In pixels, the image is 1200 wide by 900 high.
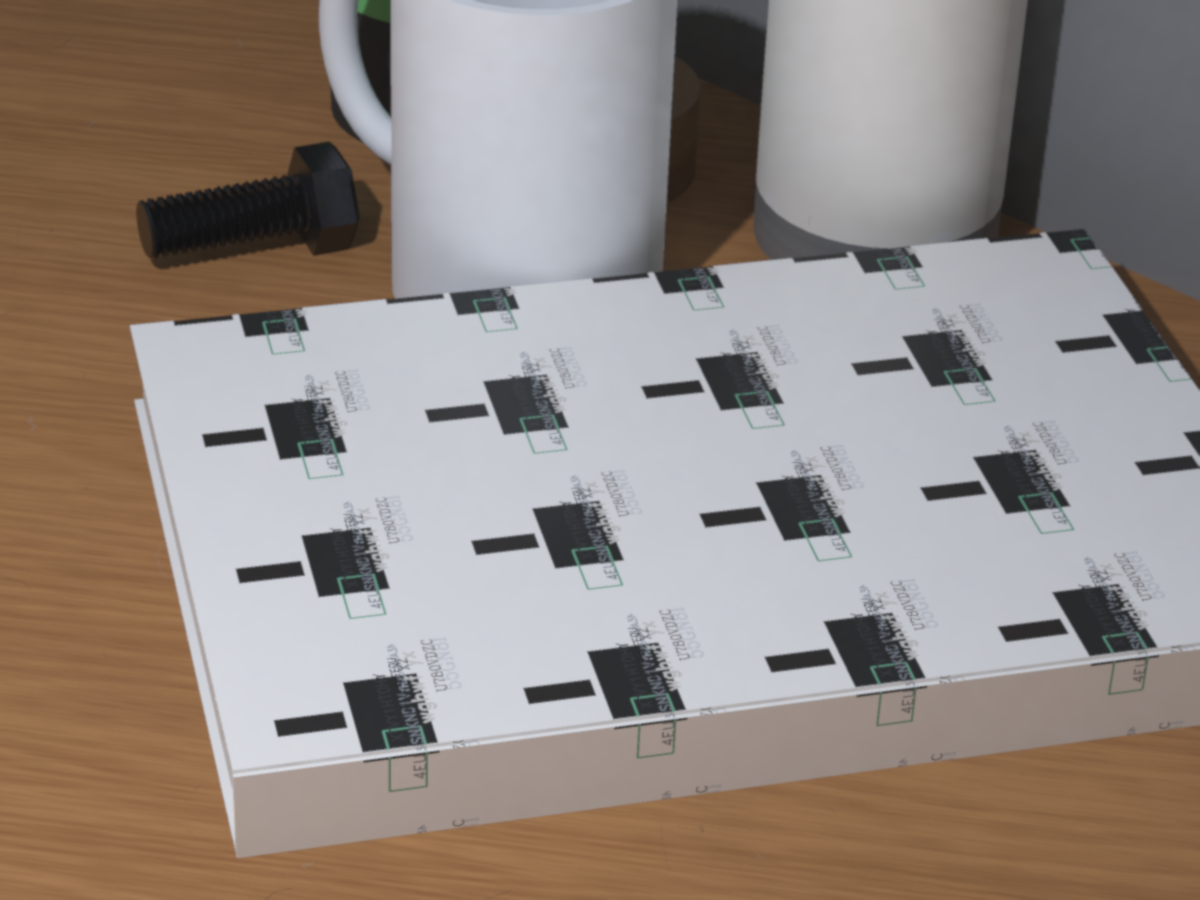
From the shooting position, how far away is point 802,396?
74.6 cm

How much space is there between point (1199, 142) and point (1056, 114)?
0.143ft

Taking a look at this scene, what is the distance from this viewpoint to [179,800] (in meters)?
0.66

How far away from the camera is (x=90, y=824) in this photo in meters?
0.65

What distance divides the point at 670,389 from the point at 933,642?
4.23 inches

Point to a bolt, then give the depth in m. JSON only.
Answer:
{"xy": [260, 209], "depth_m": 0.819}

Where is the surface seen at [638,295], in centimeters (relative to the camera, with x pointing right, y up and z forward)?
(0.9, 3.8, 78.0)

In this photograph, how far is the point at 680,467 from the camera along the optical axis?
2.364 ft

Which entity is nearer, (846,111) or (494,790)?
(494,790)

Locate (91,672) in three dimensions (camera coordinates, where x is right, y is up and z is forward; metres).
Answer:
(-0.110, -0.048, 0.689)

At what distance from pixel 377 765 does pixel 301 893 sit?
0.097 feet

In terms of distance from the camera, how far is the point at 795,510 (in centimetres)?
70.8

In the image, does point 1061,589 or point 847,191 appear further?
point 847,191

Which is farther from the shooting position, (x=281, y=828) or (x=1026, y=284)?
(x=1026, y=284)

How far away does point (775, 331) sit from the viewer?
2.521 ft

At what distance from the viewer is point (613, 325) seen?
768 mm

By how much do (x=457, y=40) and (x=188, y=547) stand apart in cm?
14.4

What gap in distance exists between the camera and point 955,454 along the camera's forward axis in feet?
2.39
